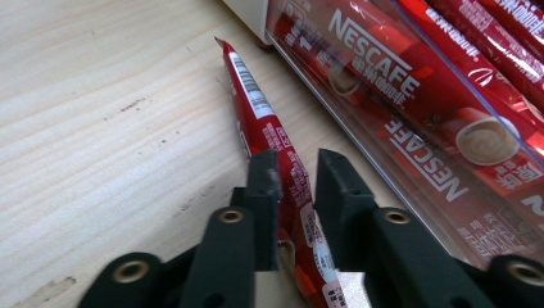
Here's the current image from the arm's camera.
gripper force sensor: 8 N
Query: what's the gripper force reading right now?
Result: 8 N
Query: As seen in the photo, which lies farther from the camera: the surface at (507, 77) or the wooden table at (96, 128)?
Result: the wooden table at (96, 128)
Query: How far is the red coffee stick sachet at (270, 137) from me, looking through this camera (cm)? A rough figure will do.
Result: 10 cm
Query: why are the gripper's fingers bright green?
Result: they're not green, they're black
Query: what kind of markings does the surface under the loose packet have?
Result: it has a pale wood grain with a few dark scuffs and stains.
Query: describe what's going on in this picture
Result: a black gripper is positioned over a slim red packet lying on a light wooden surface. next to it is a clear plastic container holding more red nescafe packets.
